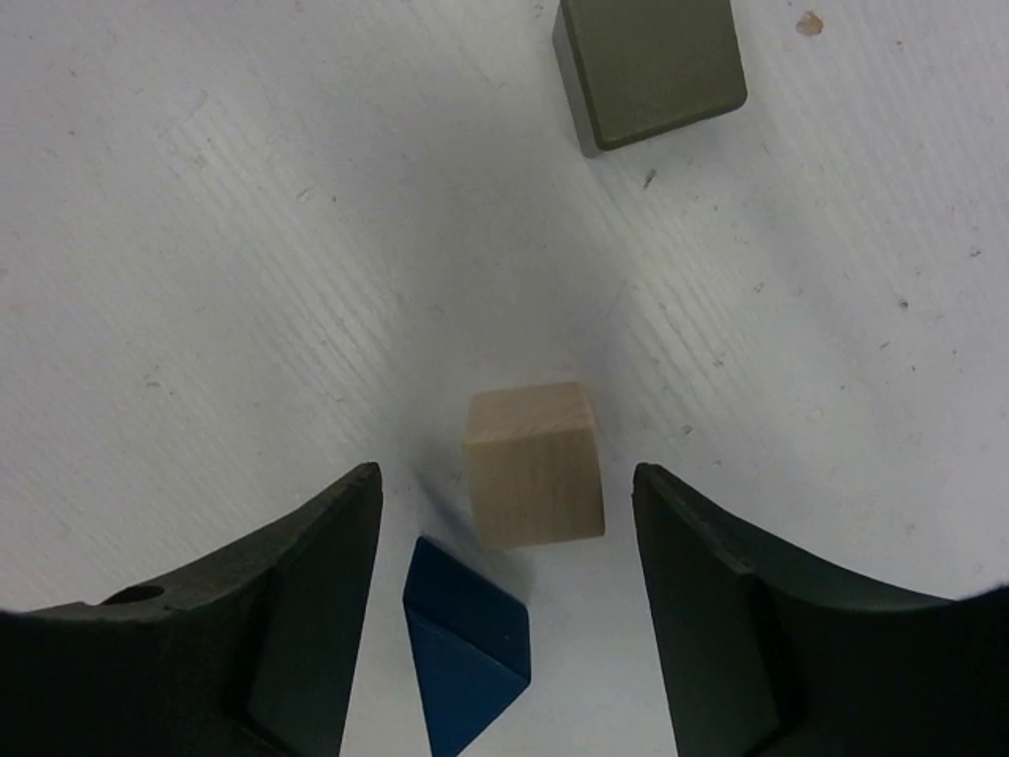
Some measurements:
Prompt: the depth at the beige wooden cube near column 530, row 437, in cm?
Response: approximately 12.9 cm

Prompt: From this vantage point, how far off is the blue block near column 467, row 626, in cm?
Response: approximately 15.7 cm

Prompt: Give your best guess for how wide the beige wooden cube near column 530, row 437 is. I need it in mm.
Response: approximately 27 mm

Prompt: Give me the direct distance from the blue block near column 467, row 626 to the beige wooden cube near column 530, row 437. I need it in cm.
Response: approximately 5.9 cm

